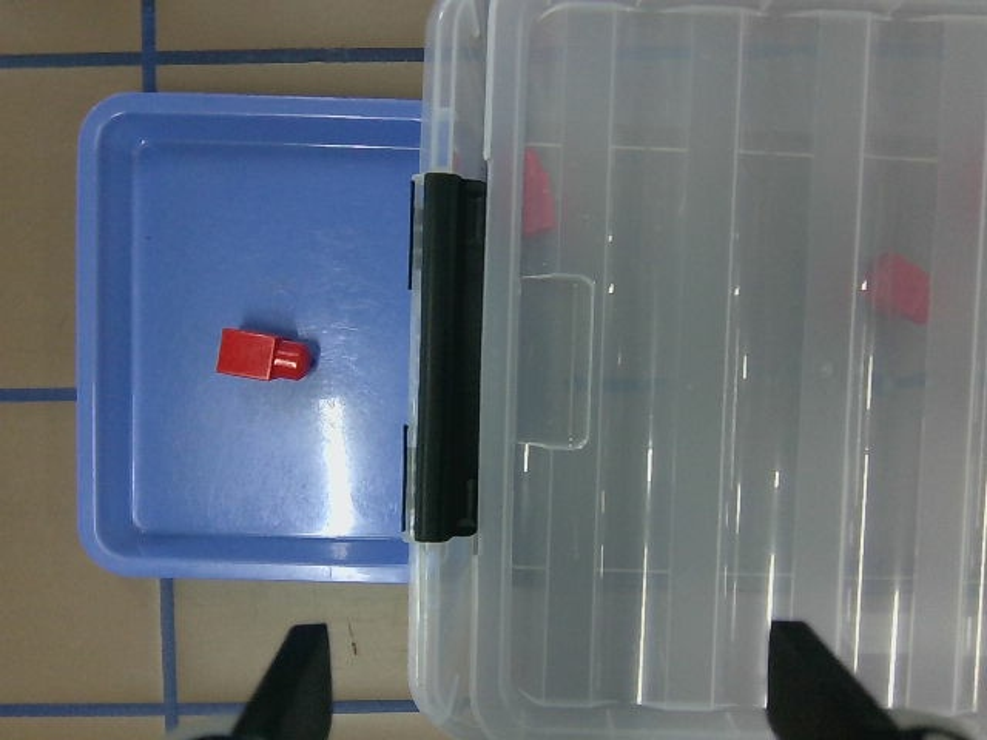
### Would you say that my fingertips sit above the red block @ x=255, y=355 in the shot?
no

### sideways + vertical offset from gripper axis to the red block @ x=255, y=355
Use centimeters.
left: 17.7 cm; up: 3.5 cm

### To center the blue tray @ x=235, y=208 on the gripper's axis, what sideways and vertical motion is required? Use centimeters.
left: 20.1 cm; up: 13.7 cm

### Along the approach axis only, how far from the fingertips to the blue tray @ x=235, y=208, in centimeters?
36.8 cm

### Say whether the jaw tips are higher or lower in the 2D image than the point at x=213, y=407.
lower

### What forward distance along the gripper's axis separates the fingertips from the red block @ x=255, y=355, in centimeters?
33.0 cm

